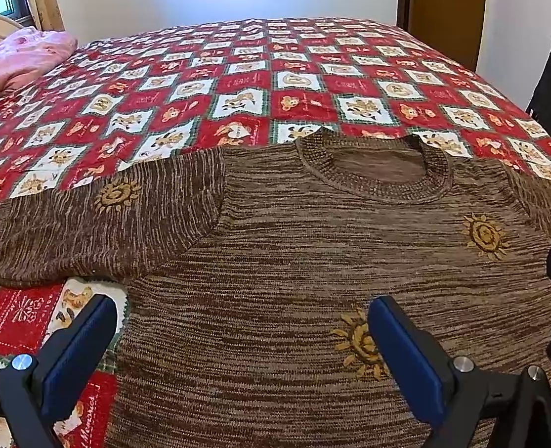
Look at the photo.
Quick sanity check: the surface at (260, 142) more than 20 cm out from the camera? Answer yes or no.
Yes

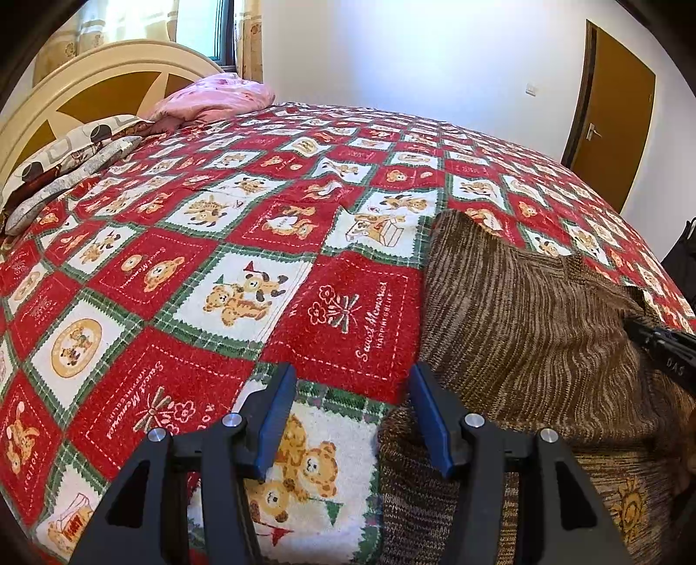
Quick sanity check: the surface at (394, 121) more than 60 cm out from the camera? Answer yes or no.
Yes

